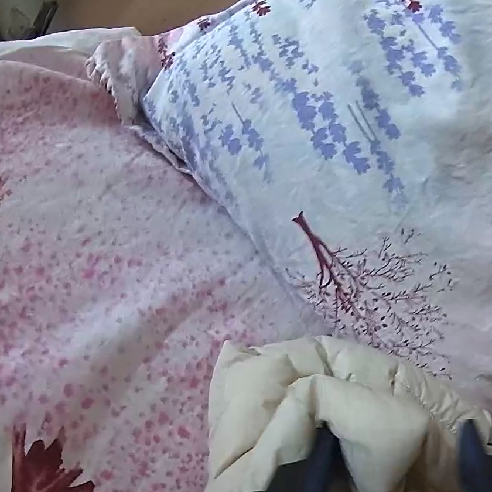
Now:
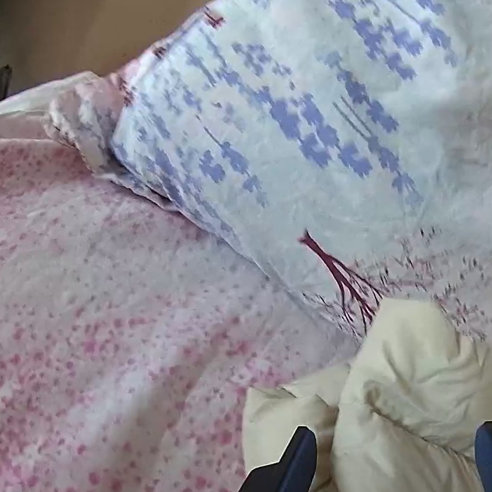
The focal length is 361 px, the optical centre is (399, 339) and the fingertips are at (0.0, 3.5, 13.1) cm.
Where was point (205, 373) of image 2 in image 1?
[186, 321]
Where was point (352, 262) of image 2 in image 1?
[336, 247]
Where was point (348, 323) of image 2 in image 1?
[322, 304]
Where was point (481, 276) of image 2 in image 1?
[449, 281]
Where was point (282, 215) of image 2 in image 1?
[283, 194]
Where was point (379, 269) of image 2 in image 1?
[359, 258]
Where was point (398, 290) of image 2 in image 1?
[372, 280]
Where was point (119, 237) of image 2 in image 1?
[133, 184]
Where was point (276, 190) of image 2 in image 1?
[283, 171]
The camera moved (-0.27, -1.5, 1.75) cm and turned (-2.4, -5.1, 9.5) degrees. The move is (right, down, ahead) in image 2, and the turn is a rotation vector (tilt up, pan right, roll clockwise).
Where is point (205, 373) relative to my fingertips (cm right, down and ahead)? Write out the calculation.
In image 1: (186, 321)
Lens distortion: large, but it mostly cancels out here
Without the rotation = (186, 321) rotated by (2.4, 5.1, -9.5) degrees = (226, 338)
Disparity in y = 338 - 373 = -35 px
Pixels from centre = 338 - 339 = -1 px
Depth = (focal length * move down - pixels from centre * move ahead) / disparity = (361 * (-1.5) - (-1) * 1.75) / (-35) = (-541.5 - (-1.75)) / (-35) = -539.75 / (-35) = 15.4 cm
Right of the camera ≈ -9.2 cm
Down from the camera ≈ 1.6 cm
Offset = (right, down, depth) - fingertips = (-9.2, 1.6, 15.4) - (0.0, 3.5, 13.1) = (-9.2, -1.9, 2.3) cm
Between the fingers? no
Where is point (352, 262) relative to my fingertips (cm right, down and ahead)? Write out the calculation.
In image 1: (336, 247)
Lens distortion: small
Without the rotation = (336, 247) rotated by (2.4, 5.1, -9.5) degrees = (353, 241)
Disparity in y = 241 - 262 = -21 px
Pixels from centre = 241 - 339 = -98 px
Depth = (focal length * move down - pixels from centre * move ahead) / disparity = (361 * (-1.5) - (-98) * 1.75) / (-21) = (-541.5 - (-171.5)) / (-21) = -370 / (-21) = 17.6 cm
Right of the camera = (x - centre x) * depth / focal length = (352 - 399) * 17.6 / 361 = -2.3 cm
Down from the camera = (y - centre y) * depth / focal length = (262 - 339) * 17.6 / 361 = -3.8 cm
Offset = (right, down, depth) - fingertips = (-2.3, -3.8, 17.6) - (0.0, 3.5, 13.1) = (-2.3, -7.3, 4.5) cm
Between the fingers? no
